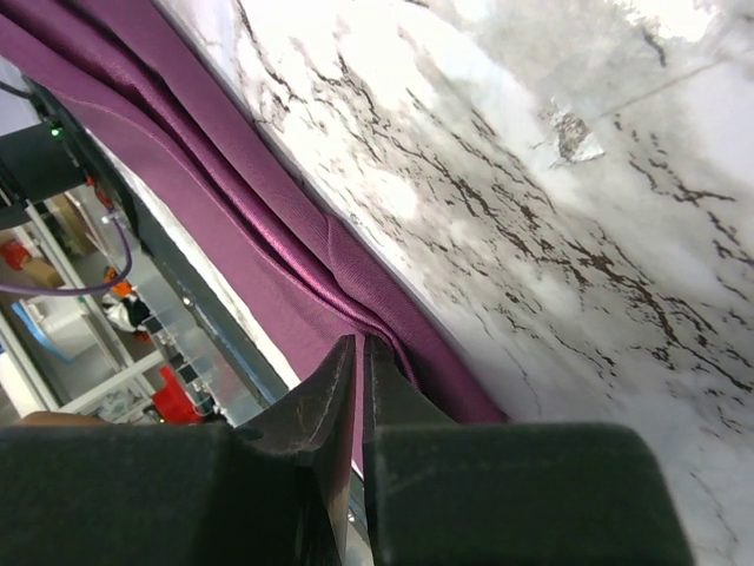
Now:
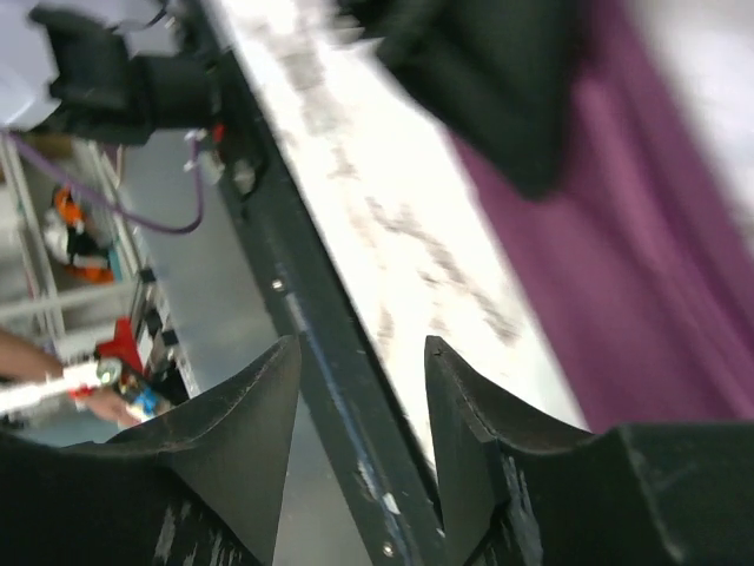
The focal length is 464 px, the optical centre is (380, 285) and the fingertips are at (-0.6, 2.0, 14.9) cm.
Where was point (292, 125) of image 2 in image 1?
[113, 156]
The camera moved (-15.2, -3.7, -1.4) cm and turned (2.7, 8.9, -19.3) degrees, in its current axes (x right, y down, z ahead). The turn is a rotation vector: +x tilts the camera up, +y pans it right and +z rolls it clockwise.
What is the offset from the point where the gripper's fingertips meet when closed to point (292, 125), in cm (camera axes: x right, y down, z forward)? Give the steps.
Match in image 1: (113, 156)
Lens distortion: small
With the camera's turn undone = (113, 156) rotated by (-2.7, -8.9, 19.3) degrees = (76, 67)
Shift in x = 76 − 292 = -216 px
Pixels from centre = 76 − 380 = -304 px
Depth = (focal length × move right − pixels from centre × move ahead) ÷ shift = (464 × (-15.2) − (-304) × (-1.4)) ÷ (-216) = (-7052.8 − 425.6) ÷ (-216) = -7478.4 ÷ (-216) = 34.6 cm
Right of the camera = (x − centre x) × depth ÷ focal length = (292 − 380) × 34.6 ÷ 464 = -6.6 cm
Down from the camera = (y − centre y) × depth ÷ focal length = (125 − 285) × 34.6 ÷ 464 = -11.9 cm
From the fingertips = (right, down, depth) − fingertips = (-6.6, -11.9, 34.6) − (-0.6, 2.0, 14.9) = (-6.0, -13.9, 19.7) cm
If I closed now, would that point be between the fingertips? no
